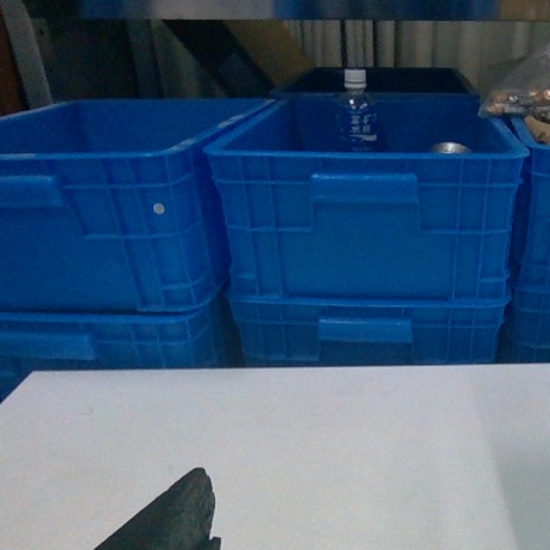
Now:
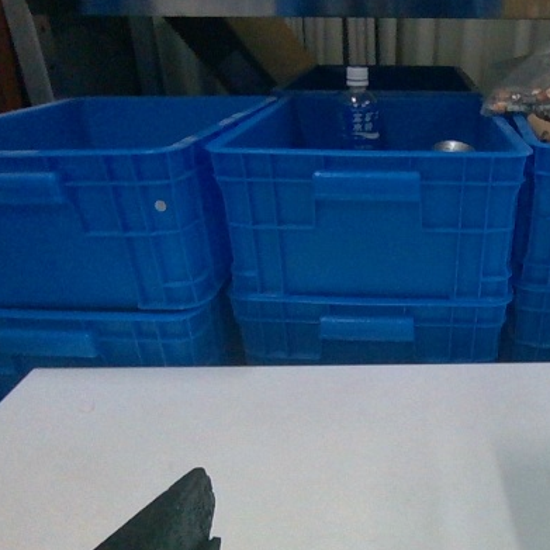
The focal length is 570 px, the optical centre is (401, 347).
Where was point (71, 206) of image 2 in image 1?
[69, 208]
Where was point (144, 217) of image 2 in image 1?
[142, 220]
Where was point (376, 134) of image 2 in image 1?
[374, 136]
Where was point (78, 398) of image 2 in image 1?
[77, 401]
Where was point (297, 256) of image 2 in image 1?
[295, 258]
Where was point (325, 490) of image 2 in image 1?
[324, 491]
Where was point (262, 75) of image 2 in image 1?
[260, 77]
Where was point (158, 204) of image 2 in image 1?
[156, 207]
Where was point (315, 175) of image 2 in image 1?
[313, 177]
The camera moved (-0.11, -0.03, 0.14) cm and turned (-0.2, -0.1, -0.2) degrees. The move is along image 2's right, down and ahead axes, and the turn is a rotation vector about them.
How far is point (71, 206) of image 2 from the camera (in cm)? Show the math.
Same point in image 1: (69, 208)
Lens distortion: small
Without the rotation = (69, 208) rotated by (0.2, 0.1, 0.2) degrees = (71, 205)
Shift in y = 205 - 206 = -1 px, too small to triangulate
Depth ≈ 52.1 cm
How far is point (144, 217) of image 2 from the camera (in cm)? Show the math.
Same point in image 1: (142, 220)
Lens distortion: small
Without the rotation = (142, 220) rotated by (0.2, 0.1, 0.2) degrees = (143, 217)
Shift in x = 143 - 144 = -1 px, too small to triangulate
Depth ≈ 52.7 cm
